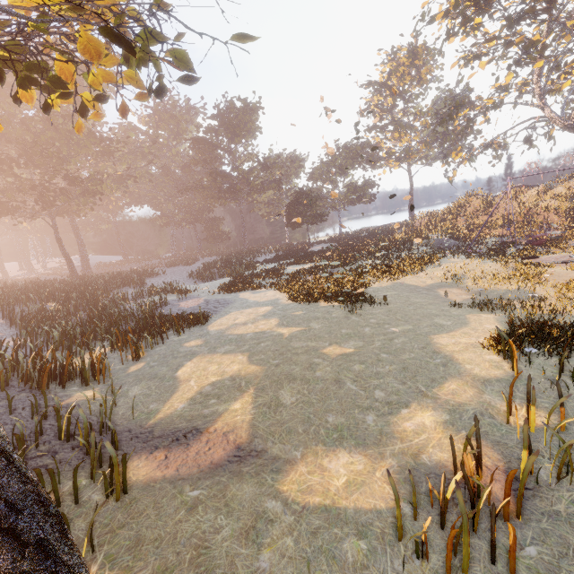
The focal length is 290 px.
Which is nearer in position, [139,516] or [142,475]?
[139,516]

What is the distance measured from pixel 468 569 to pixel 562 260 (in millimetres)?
23518

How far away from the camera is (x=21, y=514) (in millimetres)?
2488

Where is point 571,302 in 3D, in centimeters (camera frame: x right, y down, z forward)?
(1167, 64, 1177)

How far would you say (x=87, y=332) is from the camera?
43.7 feet

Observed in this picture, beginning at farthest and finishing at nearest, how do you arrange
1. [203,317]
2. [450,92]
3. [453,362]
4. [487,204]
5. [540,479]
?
[450,92] > [487,204] > [203,317] > [453,362] > [540,479]

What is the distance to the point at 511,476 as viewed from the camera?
3.85m

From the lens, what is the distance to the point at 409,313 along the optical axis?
1244 cm

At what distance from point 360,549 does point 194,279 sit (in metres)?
31.7

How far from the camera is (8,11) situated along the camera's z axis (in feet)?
14.5

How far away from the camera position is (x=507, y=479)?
12.8 feet

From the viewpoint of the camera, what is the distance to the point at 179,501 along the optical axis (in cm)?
493

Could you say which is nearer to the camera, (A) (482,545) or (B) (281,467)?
(A) (482,545)

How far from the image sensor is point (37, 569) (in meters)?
2.48

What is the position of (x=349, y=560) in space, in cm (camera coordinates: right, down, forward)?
(85, 372, 390)

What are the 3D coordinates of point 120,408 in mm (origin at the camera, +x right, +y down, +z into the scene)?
(-4669, 3411, 8055)

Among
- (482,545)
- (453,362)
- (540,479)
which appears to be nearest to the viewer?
(482,545)

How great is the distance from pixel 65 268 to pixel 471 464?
84.4 metres

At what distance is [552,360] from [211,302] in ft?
56.7

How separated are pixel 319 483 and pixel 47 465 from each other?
5.45 m

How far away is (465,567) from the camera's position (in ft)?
11.8

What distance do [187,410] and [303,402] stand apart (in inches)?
123
